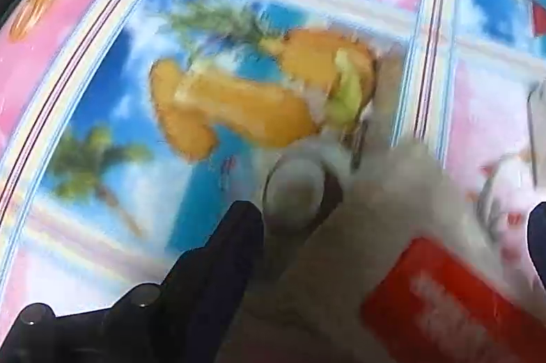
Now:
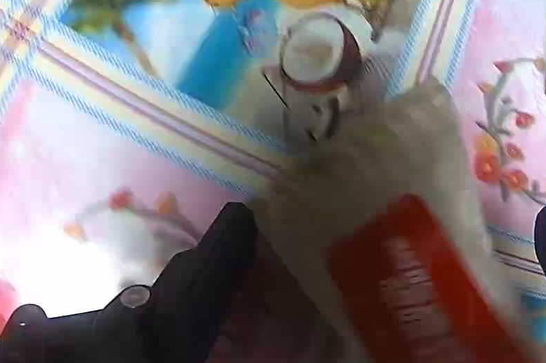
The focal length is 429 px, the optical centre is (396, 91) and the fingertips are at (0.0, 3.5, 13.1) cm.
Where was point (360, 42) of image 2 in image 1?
[340, 176]
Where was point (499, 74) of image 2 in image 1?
[485, 178]
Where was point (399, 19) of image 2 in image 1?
[376, 143]
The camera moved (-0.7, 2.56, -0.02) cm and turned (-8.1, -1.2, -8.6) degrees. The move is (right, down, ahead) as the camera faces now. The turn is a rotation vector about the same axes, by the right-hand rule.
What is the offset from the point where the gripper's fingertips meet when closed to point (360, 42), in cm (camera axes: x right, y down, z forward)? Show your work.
Match in image 1: (340, 176)
Lens distortion: small
Corrected for the turn = (340, 176) rotated by (8.1, 1.2, 8.6) degrees = (343, 106)
Shift in y = 106 − 42 = 64 px
Pixels from centre = 106 − 91 = 15 px
Depth = (focal length × move down − pixels from centre × move ahead) / shift = (429 × 2.56 − 15 × (-0.02)) / 64 = (1098.24 − (-0.3)) / 64 = 1098.54 / 64 = 17.2 cm
Right of the camera = (x − centre x) × depth / focal length = (360 − 396) × 17.2 / 429 = -1.4 cm
Down from the camera = (y − centre y) × depth / focal length = (42 − 91) × 17.2 / 429 = -2.0 cm
From the fingertips = (right, down, depth) − fingertips = (-1.4, -2.0, 17.2) − (0.0, 3.5, 13.1) = (-1.4, -5.5, 4.1) cm
Between the fingers? no
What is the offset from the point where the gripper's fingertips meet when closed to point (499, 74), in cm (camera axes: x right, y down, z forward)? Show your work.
Match in image 1: (485, 178)
Lens distortion: too large to triangulate
Depth ≈ 18.6 cm
Right of the camera = (x − centre x) × depth / focal length = (499 − 396) × 18.6 / 429 = 4.5 cm
Down from the camera = (y − centre y) × depth / focal length = (74 − 91) × 18.6 / 429 = -0.7 cm
From the fingertips = (right, down, depth) − fingertips = (4.5, -0.7, 18.6) − (0.0, 3.5, 13.1) = (4.5, -4.2, 5.5) cm
Between the fingers? no
